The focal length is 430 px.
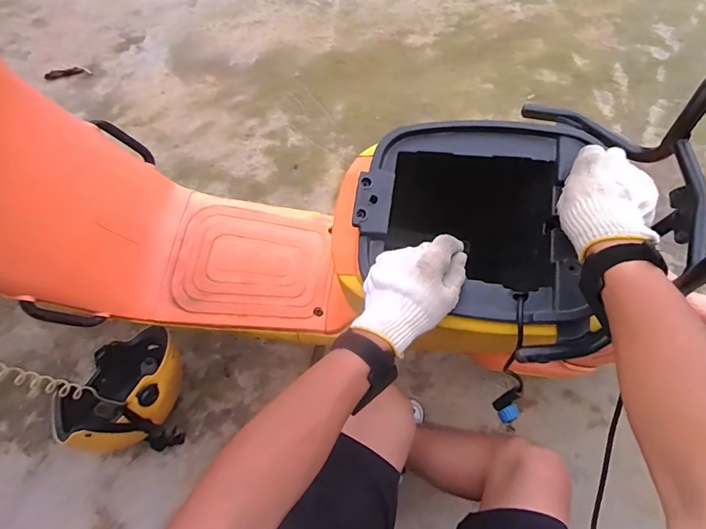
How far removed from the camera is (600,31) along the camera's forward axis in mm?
1574

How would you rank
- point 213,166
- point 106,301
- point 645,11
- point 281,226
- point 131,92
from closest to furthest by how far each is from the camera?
point 106,301 → point 281,226 → point 213,166 → point 131,92 → point 645,11

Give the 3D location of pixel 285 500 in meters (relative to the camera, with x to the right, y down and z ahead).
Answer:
(-0.050, 0.181, 0.332)

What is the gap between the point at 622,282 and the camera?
1.118 ft

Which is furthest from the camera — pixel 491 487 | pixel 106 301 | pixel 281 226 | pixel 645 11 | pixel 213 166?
pixel 645 11

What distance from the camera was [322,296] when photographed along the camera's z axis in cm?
82.8

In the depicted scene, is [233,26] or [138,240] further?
[233,26]

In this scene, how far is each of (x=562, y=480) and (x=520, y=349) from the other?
28.0 cm

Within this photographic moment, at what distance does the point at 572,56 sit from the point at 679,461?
5.429ft

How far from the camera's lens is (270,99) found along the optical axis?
1462 mm

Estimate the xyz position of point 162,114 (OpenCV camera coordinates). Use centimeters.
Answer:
(-60.3, -48.0, 141.8)

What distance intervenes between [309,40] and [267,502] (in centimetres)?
158.2

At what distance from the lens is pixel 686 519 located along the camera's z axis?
239mm

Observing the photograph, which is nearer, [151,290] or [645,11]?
[151,290]

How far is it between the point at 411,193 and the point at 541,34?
1.19 metres

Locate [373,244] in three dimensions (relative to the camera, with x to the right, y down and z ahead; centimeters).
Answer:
(2.6, -2.4, 52.3)

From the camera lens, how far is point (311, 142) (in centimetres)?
136.0

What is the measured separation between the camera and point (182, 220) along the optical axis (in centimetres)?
88.9

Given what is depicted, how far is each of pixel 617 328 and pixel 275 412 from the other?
0.29m

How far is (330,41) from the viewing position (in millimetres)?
1551

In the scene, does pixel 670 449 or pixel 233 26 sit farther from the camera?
pixel 233 26

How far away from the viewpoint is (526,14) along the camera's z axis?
161.8 cm

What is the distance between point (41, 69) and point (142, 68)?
30.4 centimetres
